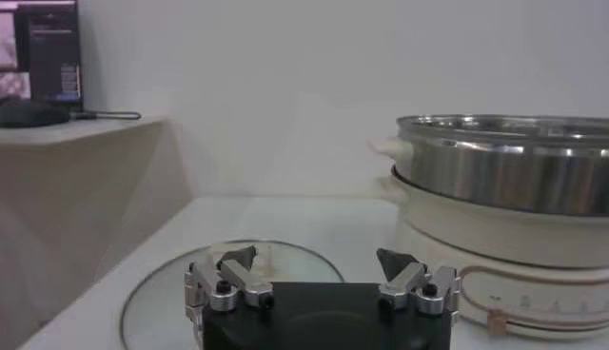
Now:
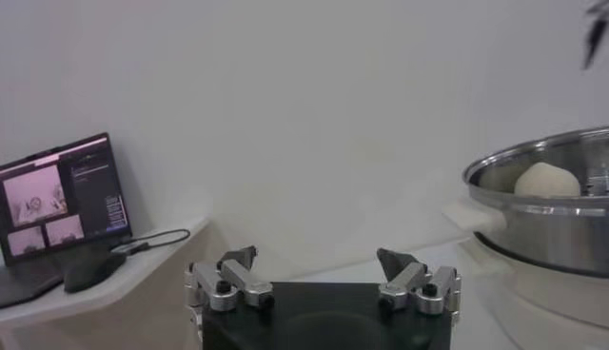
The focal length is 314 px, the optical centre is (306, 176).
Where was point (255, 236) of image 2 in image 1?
[206, 146]
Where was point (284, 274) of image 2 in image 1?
[222, 189]
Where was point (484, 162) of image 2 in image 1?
[420, 119]
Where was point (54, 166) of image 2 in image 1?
[10, 15]
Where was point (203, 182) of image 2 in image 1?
[167, 79]
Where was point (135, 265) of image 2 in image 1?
[79, 126]
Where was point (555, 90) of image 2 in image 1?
[509, 87]
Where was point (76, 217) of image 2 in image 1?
[26, 75]
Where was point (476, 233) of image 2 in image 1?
[392, 169]
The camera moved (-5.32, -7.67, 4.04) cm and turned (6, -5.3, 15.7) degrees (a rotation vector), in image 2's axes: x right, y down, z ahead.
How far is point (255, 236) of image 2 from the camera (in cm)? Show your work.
Match in image 1: (206, 146)
Lens distortion: small
With the camera's turn undone = (206, 146) rotated by (-6, 5.3, -15.7) degrees = (237, 202)
Disparity in y = 202 - 236 = -34 px
Pixels from centre = 202 - 176 = 26 px
Depth = (focal length * move down - pixels from centre * move ahead) / disparity = (314 * (-7.67) - 26 * 4.04) / (-34) = (-2408.38 - 105.04) / (-34) = -2513.42 / (-34) = 73.9 cm
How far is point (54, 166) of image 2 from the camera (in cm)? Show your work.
Match in image 1: (10, 15)
Lens distortion: small
With the camera's turn undone = (10, 15) rotated by (-6, 5.3, -15.7) degrees = (45, 136)
Disparity in y = 136 - 166 = -30 px
Pixels from centre = 136 - 176 = -40 px
Depth = (focal length * move down - pixels from centre * move ahead) / disparity = (314 * (-7.67) - (-40) * 4.04) / (-30) = (-2408.38 - (-161.6)) / (-30) = -2246.78 / (-30) = 74.9 cm
